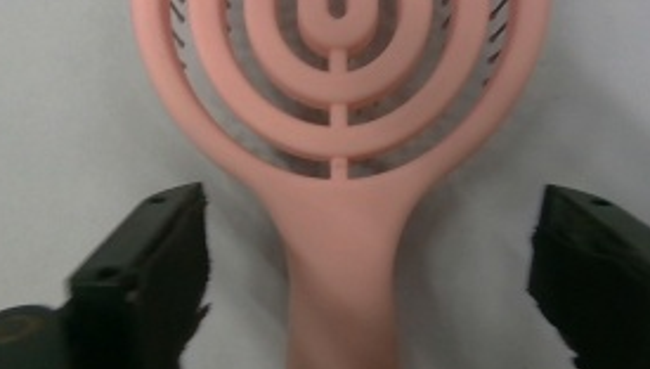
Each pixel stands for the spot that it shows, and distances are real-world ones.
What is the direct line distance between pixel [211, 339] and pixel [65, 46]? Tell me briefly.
Estimated: 8.0 centimeters.
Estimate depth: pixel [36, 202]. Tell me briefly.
Roughly 12.4 centimeters from the viewpoint.
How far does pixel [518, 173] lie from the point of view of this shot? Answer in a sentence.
It's 12.0 centimeters away.
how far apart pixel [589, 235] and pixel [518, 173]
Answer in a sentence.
That's roughly 4.3 centimeters.
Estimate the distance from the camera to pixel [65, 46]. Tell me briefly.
About 12.6 centimeters.
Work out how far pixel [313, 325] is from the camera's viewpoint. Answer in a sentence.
I'd estimate 9.4 centimeters.
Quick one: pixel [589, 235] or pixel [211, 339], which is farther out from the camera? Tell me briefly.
pixel [211, 339]
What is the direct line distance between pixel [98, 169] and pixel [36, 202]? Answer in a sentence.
They're about 1.7 centimeters apart.
